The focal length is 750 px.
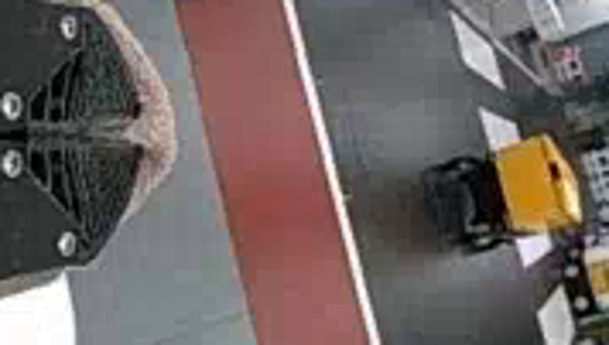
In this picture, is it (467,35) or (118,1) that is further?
(467,35)

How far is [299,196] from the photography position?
2.800 metres

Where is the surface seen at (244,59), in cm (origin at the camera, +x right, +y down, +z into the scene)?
(-21.0, -41.0, 270.9)

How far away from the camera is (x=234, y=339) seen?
2152mm

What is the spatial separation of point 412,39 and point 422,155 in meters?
1.003

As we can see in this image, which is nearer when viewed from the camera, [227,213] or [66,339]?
[66,339]

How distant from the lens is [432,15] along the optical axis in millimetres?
5907

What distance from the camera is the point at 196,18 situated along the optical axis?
2.481m

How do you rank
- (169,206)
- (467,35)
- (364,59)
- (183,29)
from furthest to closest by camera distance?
(467,35) > (364,59) > (183,29) > (169,206)

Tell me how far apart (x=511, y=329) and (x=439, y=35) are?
2.385 meters

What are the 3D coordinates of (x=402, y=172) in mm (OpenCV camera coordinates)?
(539, -2, 4040)

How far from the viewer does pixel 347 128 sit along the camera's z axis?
347.4 cm

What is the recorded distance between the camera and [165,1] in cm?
230.6

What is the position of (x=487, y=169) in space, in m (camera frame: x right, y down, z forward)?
(1.193, -0.022, 4.738)

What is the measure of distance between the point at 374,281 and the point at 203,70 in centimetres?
130.8

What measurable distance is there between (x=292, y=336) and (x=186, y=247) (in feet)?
1.900

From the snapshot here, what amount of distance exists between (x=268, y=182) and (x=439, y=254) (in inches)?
74.40

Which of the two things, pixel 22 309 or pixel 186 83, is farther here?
pixel 186 83

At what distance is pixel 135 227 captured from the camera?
1896 mm

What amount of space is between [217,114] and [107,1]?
539 mm

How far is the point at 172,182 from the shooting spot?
2095 millimetres

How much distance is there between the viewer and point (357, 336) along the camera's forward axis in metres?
2.914

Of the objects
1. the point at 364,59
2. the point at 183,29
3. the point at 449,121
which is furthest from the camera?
the point at 449,121
